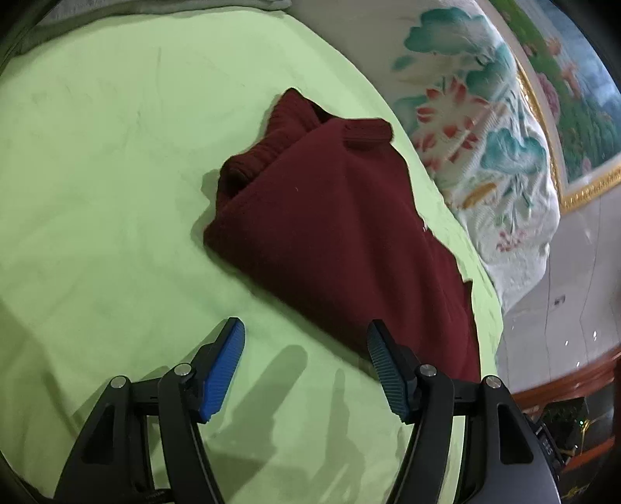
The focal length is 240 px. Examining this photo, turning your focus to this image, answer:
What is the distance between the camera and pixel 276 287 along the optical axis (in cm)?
14.1

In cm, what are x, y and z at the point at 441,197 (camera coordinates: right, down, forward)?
(35.1, -16.2, 53.4)

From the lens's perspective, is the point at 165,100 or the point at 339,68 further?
the point at 339,68

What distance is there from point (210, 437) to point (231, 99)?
0.822ft

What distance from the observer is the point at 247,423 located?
111 mm

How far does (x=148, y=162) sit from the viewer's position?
0.112 m

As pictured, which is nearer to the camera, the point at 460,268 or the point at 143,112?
the point at 143,112

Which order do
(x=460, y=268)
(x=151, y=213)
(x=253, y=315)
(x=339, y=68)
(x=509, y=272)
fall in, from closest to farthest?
1. (x=151, y=213)
2. (x=253, y=315)
3. (x=339, y=68)
4. (x=460, y=268)
5. (x=509, y=272)

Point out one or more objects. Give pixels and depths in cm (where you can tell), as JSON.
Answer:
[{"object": "dark red sweater", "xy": [330, 233], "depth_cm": 15.2}, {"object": "framed painting", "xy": [575, 97]}, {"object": "light green bedsheet", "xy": [97, 194]}]

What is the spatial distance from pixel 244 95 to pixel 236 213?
14.8cm

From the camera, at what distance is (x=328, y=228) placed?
0.152 metres

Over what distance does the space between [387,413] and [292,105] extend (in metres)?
0.319

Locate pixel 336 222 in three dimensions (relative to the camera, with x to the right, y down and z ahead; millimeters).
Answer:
(20, -25, 157)

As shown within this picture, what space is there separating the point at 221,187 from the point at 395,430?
272 millimetres

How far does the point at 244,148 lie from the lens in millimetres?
166

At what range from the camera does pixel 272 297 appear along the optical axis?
0.147 meters

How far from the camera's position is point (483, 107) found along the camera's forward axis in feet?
1.116

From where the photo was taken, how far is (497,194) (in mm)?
509
